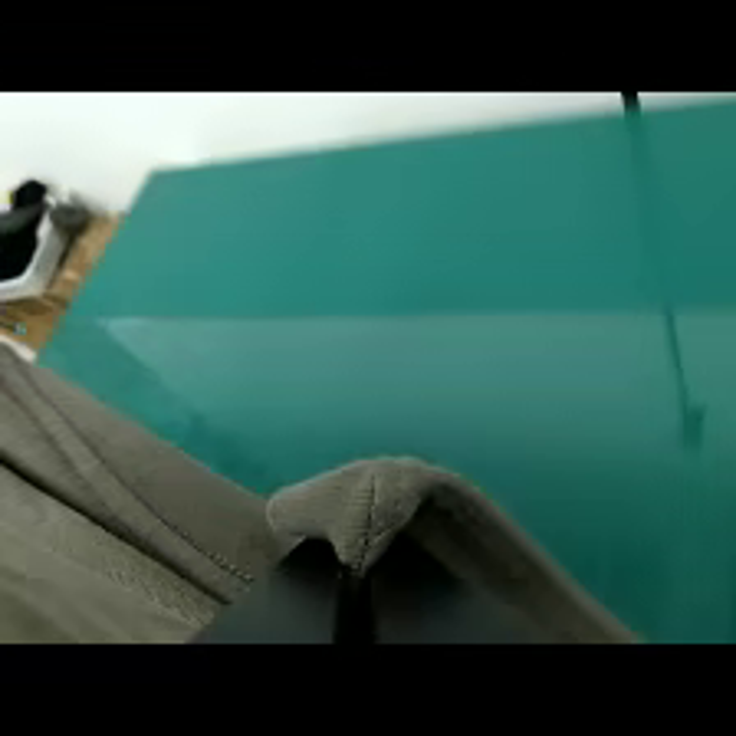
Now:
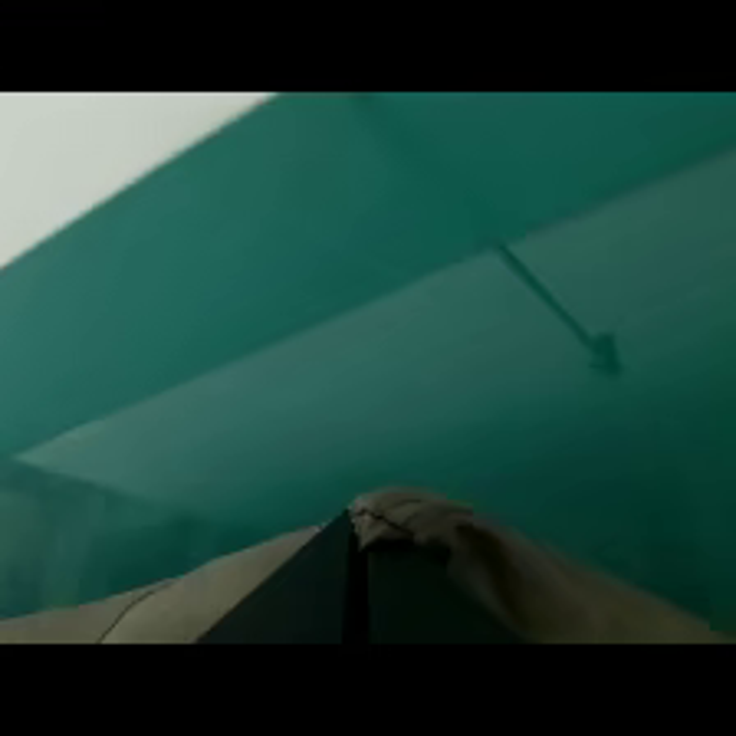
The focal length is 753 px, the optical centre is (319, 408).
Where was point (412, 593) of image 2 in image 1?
on the gripper
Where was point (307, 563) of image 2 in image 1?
on the gripper
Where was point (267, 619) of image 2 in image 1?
on the gripper
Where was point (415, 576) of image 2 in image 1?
on the gripper
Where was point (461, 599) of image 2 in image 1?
on the gripper
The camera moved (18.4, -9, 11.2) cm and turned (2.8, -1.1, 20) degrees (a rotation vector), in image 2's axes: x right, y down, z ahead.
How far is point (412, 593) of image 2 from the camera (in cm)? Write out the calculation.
Match in image 1: it moves with the camera, so can't triangulate
Estimated depth ≈ 12.3 cm
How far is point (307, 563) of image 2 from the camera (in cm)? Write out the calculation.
Match in image 1: it moves with the camera, so can't triangulate
Estimated depth ≈ 13.7 cm
